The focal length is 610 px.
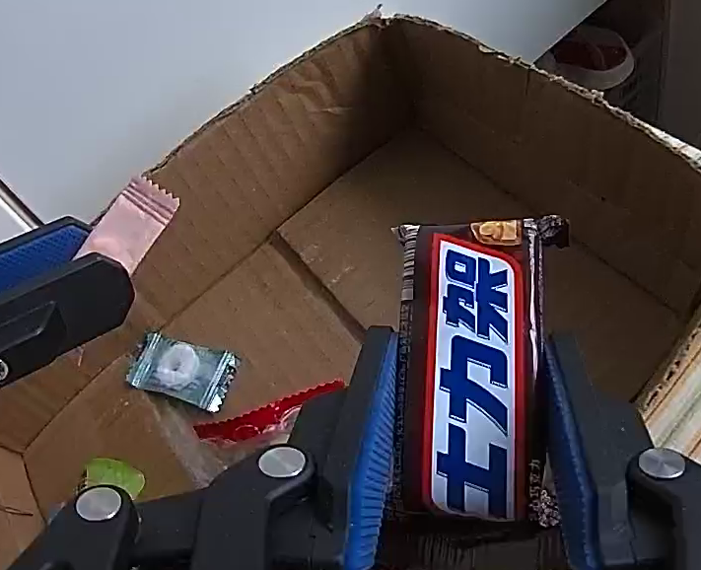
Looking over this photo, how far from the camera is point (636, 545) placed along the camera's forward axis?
0.221 feet

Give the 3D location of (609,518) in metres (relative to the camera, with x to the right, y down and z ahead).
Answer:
(0.032, 0.032, 0.071)

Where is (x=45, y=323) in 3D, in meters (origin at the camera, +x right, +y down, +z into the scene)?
(-0.067, 0.010, 0.121)

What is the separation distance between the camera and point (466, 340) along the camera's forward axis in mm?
109

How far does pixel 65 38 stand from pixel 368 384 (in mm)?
220

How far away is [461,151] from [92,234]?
156 millimetres

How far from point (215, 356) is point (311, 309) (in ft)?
0.14

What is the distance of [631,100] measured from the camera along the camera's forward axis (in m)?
0.65

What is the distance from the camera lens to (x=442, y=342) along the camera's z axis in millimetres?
109

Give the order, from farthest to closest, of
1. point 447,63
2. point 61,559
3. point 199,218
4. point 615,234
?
point 199,218
point 447,63
point 615,234
point 61,559

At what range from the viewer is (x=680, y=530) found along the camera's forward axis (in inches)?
2.48

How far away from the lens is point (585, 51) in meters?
0.59

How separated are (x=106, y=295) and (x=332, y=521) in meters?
0.08

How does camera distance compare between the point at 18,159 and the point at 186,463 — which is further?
the point at 18,159

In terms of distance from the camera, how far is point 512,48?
42.7cm

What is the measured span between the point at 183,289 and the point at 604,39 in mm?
552

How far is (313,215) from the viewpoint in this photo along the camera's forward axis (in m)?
0.25

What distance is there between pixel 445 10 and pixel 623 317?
10.04 inches

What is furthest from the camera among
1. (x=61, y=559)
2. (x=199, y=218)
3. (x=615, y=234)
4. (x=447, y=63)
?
(x=199, y=218)

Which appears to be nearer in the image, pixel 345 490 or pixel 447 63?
pixel 345 490

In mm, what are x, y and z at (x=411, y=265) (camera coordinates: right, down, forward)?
(12, -4, 120)

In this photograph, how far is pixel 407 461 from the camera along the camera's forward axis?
0.336ft

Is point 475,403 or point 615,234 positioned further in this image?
point 615,234
